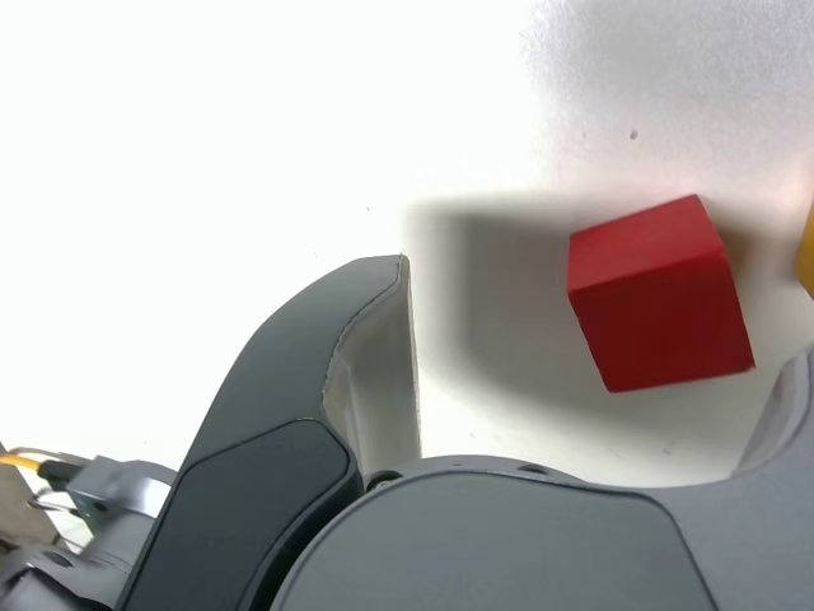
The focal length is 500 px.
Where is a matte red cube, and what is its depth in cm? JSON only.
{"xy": [651, 285], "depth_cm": 13.2}
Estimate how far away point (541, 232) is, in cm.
17.4
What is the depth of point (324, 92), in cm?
17.0
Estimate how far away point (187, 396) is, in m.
0.289
